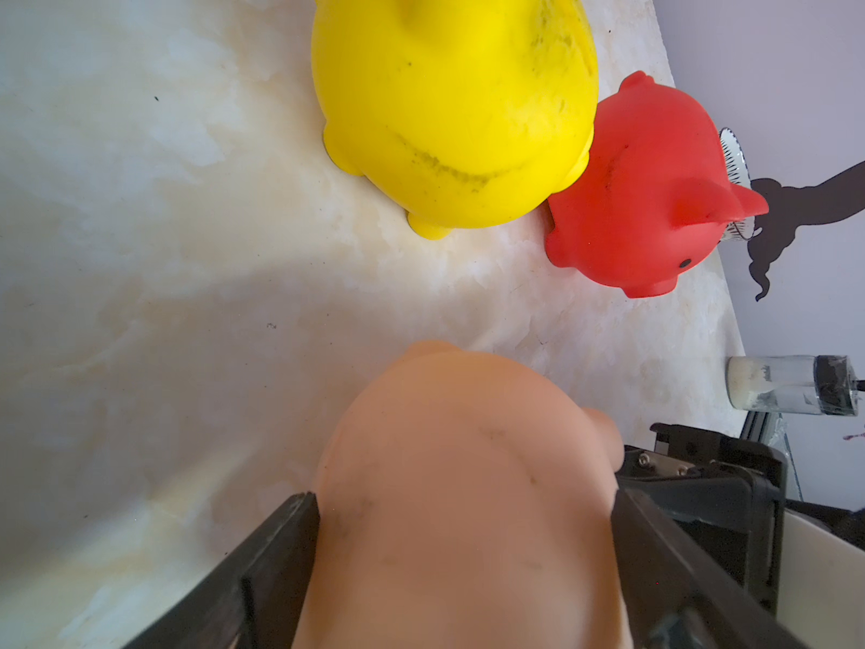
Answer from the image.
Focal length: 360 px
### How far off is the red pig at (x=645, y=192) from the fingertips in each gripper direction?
10.1 cm right; 5.3 cm up; 14.1 cm forward.

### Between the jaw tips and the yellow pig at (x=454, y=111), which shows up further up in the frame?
The yellow pig at (x=454, y=111).

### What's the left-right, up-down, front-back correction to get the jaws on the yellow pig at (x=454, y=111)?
0.1 cm left; 8.9 cm up; 6.4 cm forward.

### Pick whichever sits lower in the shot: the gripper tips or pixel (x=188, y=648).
Pixel (x=188, y=648).

